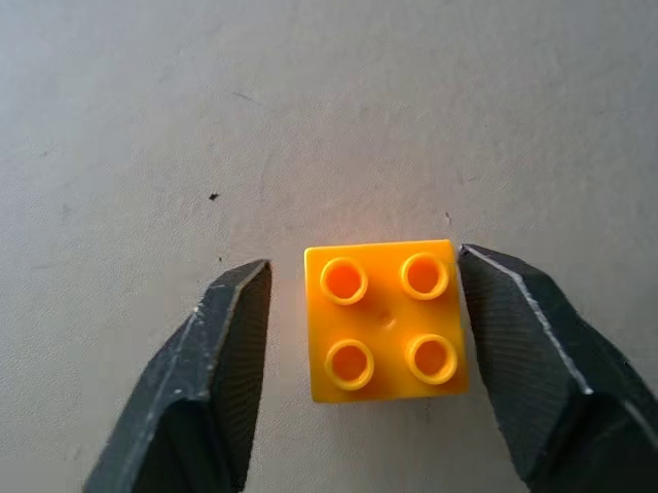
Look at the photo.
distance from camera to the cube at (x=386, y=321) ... 0.091 metres
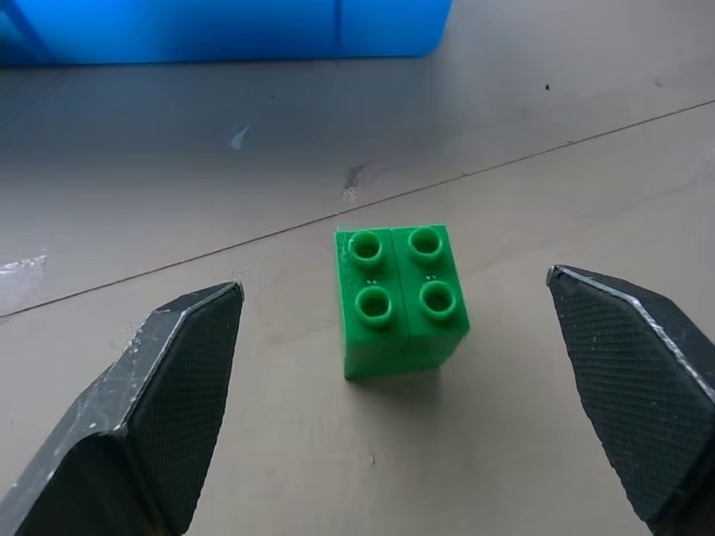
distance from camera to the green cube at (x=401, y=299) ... 0.115 metres
